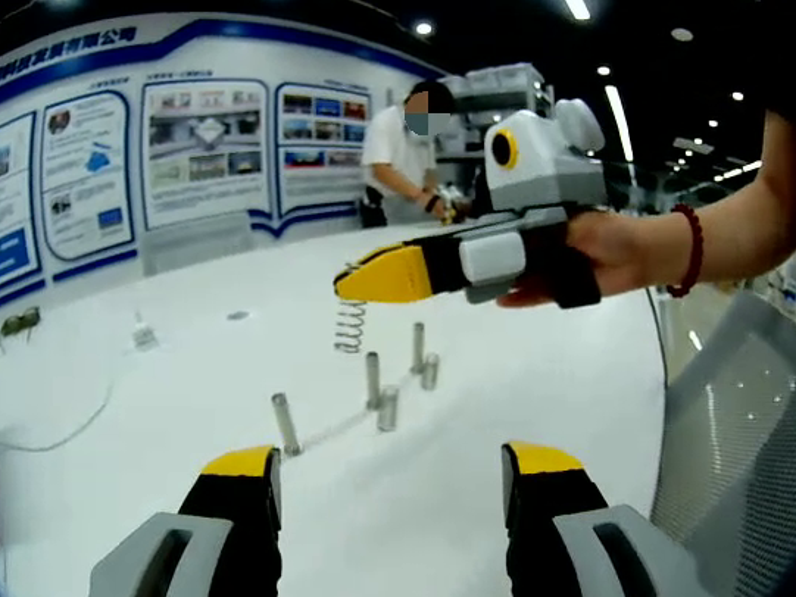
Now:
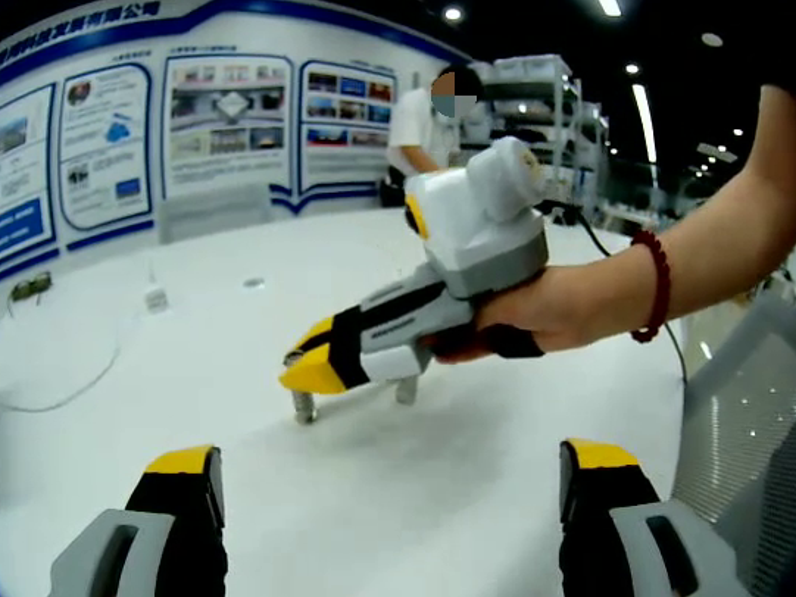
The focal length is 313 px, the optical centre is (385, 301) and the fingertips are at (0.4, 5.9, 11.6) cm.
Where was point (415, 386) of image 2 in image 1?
[395, 414]
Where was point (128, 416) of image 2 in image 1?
[129, 455]
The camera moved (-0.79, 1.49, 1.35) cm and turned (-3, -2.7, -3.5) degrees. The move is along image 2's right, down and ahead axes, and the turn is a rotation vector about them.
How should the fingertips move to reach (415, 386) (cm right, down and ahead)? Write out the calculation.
In image 1: (395, 414)
Lens distortion: too large to triangulate
Estimated depth ~ 25.2 cm
Right of the camera ~ 2.5 cm
Down from the camera ~ 7.0 cm
From the fingertips = (right, down, depth) - fingertips = (2.5, 7.0, 25.2) - (0.4, 5.9, 11.6) = (2.1, 1.1, 13.6) cm
Is that point where the fingertips would close? no
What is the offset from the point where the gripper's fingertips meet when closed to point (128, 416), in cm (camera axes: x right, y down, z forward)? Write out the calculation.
In image 1: (129, 455)
Lens distortion: too large to triangulate
Estimated depth ~ 19.7 cm
Right of the camera ~ -23.2 cm
Down from the camera ~ 10.5 cm
From the fingertips = (right, down, depth) - fingertips = (-23.2, 10.5, 19.7) - (0.4, 5.9, 11.6) = (-23.6, 4.6, 8.1) cm
Is that point where the fingertips would close? no
